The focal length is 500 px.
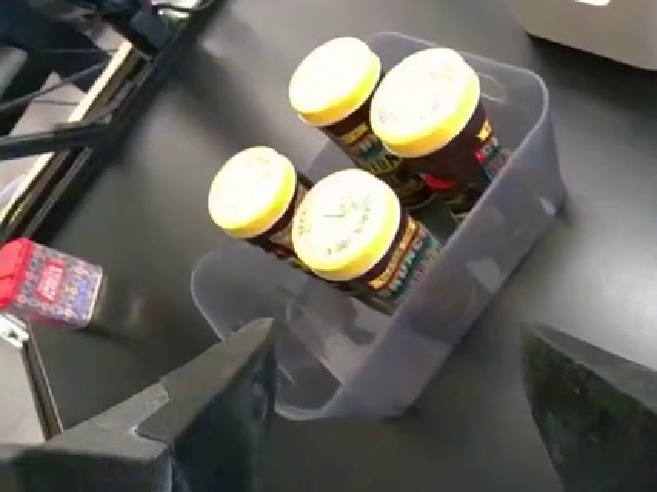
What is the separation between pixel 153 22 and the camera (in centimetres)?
60.5

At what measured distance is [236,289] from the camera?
1.048 ft

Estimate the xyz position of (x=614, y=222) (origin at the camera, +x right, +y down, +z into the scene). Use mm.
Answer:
(152, -13, 254)

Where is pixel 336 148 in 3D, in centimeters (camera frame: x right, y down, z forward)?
(0.5, -6.3, 32.4)

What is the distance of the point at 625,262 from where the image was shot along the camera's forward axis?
244 millimetres

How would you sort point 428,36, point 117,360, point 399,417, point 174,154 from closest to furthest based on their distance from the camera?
1. point 399,417
2. point 428,36
3. point 117,360
4. point 174,154

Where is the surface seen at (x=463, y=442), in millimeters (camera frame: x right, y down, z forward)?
(71, 103, 255)

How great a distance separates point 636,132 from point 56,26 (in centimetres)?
85.8

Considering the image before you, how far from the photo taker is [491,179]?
242 millimetres

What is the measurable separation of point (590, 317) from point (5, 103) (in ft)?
2.99

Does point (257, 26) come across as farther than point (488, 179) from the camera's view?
Yes

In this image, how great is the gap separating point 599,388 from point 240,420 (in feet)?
0.19

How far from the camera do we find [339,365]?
0.32 m

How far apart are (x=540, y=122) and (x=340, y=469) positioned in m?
0.22

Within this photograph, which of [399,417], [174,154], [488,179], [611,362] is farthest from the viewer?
[174,154]

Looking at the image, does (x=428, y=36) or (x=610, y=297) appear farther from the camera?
(x=428, y=36)

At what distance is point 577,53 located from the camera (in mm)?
308

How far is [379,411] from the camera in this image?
0.25 metres

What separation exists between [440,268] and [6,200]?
0.72 m

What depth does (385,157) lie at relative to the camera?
27.8cm

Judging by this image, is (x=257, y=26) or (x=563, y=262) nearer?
(x=563, y=262)

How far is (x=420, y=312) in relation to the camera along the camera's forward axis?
0.733 ft

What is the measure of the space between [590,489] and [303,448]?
0.26 metres
